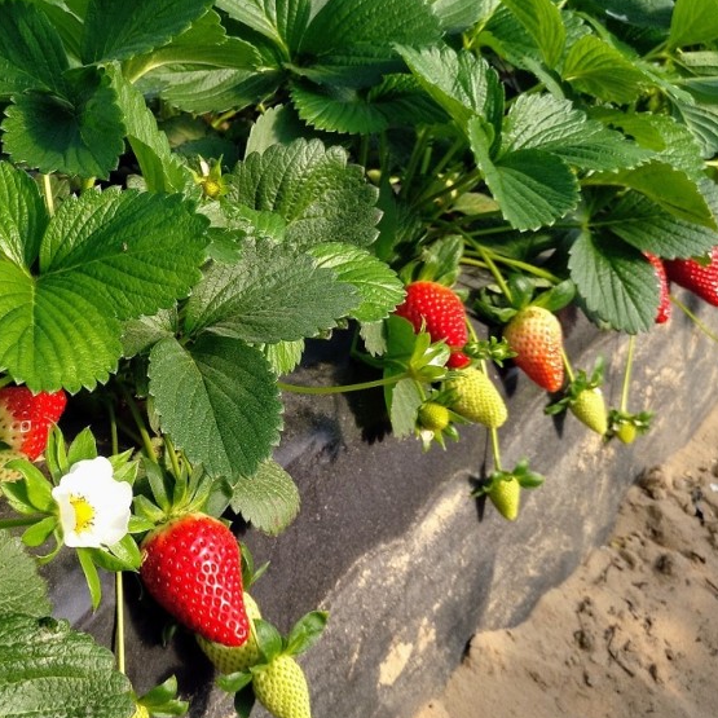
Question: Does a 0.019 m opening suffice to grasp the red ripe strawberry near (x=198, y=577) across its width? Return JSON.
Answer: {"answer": false}

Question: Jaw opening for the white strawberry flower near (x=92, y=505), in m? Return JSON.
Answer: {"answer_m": 0.024}

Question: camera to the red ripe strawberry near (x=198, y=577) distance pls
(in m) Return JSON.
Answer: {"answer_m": 0.497}

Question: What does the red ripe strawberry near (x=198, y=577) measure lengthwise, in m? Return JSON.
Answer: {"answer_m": 0.047}

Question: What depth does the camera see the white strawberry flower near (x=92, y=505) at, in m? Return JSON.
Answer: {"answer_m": 0.416}

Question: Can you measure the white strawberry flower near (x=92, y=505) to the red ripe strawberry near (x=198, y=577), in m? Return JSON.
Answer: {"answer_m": 0.092}

